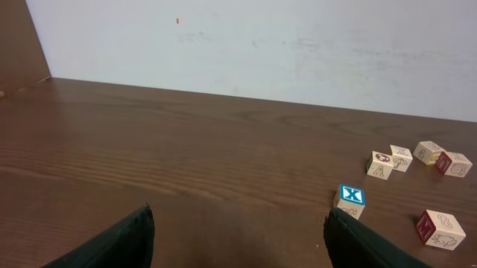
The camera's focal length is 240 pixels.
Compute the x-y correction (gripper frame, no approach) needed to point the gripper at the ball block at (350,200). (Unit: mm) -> Right: 135 millimetres / down: 129 millimetres
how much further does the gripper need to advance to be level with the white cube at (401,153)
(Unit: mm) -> Around 268 millimetres
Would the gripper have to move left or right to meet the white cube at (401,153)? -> Right
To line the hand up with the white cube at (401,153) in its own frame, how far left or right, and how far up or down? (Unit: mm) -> Right: 262 millimetres / down: 128 millimetres
